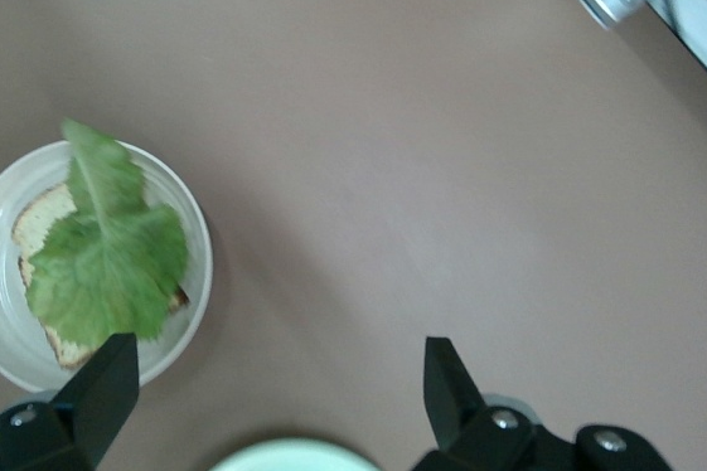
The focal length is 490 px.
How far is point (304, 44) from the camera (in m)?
0.415
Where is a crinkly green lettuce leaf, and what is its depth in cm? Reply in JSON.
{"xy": [109, 263], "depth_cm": 33.1}
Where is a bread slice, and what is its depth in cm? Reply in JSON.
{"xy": [53, 204], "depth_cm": 38.9}
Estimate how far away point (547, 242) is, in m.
0.392
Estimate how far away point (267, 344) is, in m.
0.387
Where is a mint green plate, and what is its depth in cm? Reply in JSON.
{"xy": [282, 453], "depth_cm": 35.7}
